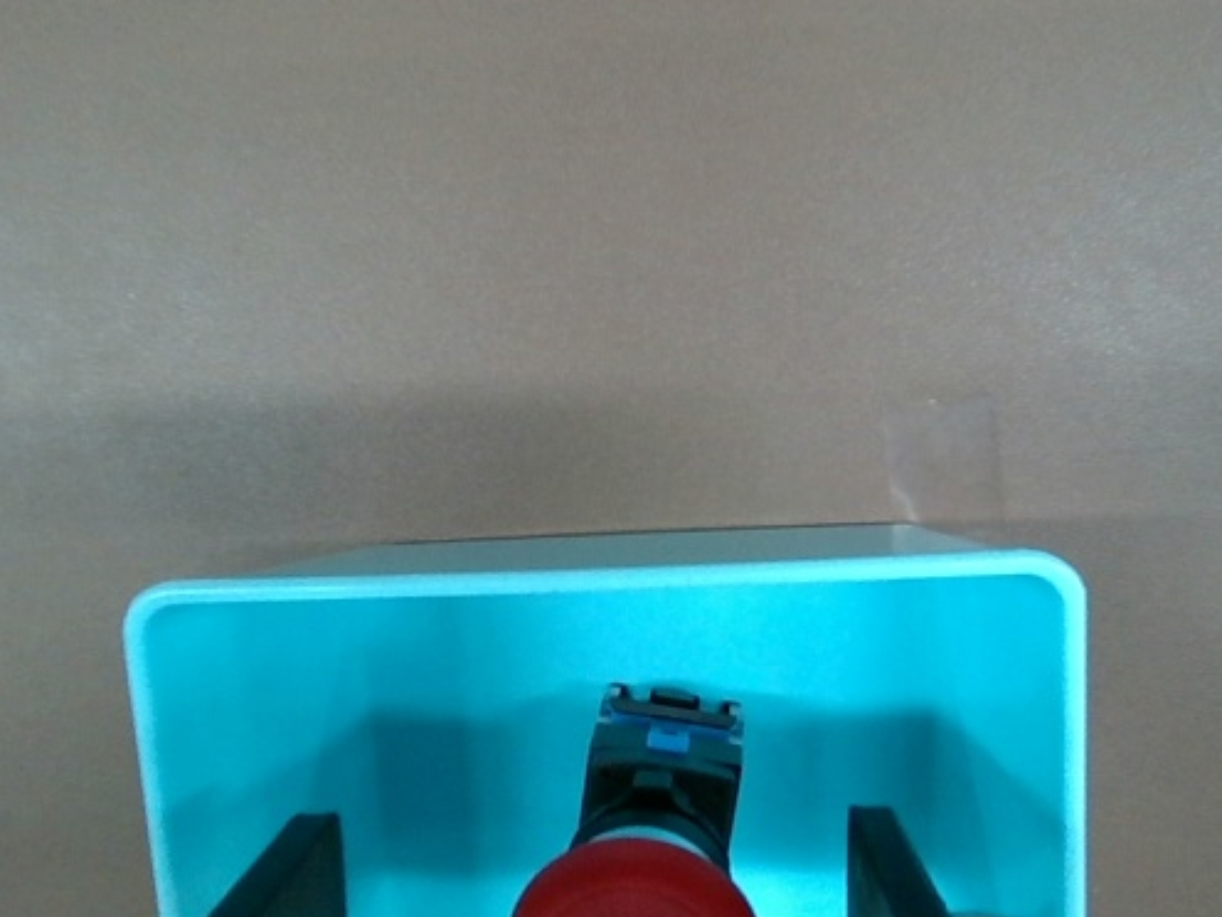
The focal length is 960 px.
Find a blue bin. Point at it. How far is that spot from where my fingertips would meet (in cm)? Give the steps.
Where the fingertips would meet: pixel (598, 840), depth ≈ 16.4 cm
Blue bin: pixel (400, 688), depth ≈ 21.9 cm
Forward = object depth - fingertip depth = 21.9 - 16.4 = 5.5 cm
Right of the fingertips ≈ -4.9 cm
Down from the fingertips ≈ -1.4 cm
Straight-line distance = √(forward² + right² + down²) = √(5.5² + (-4.9)² + (-1.4)²) = 7.5 cm
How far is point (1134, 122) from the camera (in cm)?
19.6
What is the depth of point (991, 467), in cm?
20.6
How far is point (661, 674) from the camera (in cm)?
21.6
